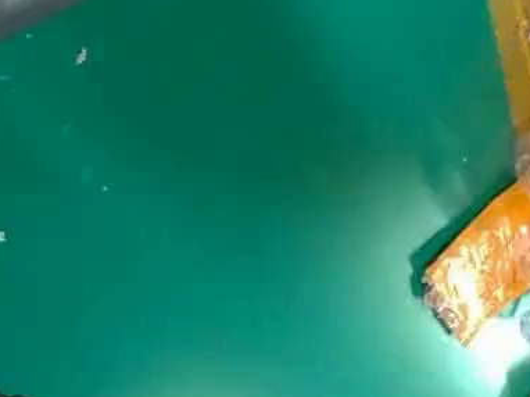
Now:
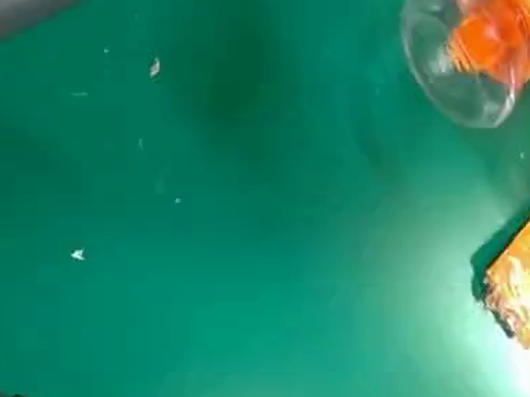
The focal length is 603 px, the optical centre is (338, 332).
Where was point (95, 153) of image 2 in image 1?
[17, 138]
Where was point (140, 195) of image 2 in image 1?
[66, 181]
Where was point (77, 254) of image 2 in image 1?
out of view
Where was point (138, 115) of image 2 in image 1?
[63, 103]
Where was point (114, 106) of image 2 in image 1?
[38, 92]
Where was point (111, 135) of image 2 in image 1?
[35, 121]
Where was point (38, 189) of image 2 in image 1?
out of view
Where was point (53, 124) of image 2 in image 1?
out of view
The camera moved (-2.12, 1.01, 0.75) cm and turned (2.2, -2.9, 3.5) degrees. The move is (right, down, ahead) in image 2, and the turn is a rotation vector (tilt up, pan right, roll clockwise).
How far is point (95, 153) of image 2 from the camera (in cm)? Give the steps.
Same point in image 1: (17, 138)
Lens distortion: small
Without the rotation = (17, 138) rotated by (-2.2, 2.9, -3.5) degrees = (48, 186)
Shift in x = 48 - 95 = -47 px
Pixels from centre = 48 - 338 = -290 px
Depth = (focal length * move right - pixels from centre * move ahead) / shift = (603 * (-2.12) - (-290) * 0.75) / (-47) = (-1278.36 - (-217.5)) / (-47) = -1060.86 / (-47) = 22.6 cm
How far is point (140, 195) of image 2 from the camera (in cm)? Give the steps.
Same point in image 1: (66, 181)
Lens distortion: small
Without the rotation = (66, 181) rotated by (-2.2, 2.9, -3.5) degrees = (96, 224)
Shift in x = 96 - 140 = -44 px
Pixels from centre = 96 - 338 = -242 px
Depth = (focal length * move right - pixels from centre * move ahead) / shift = (603 * (-2.12) - (-242) * 0.75) / (-44) = (-1278.36 - (-181.5)) / (-44) = -1096.86 / (-44) = 24.9 cm
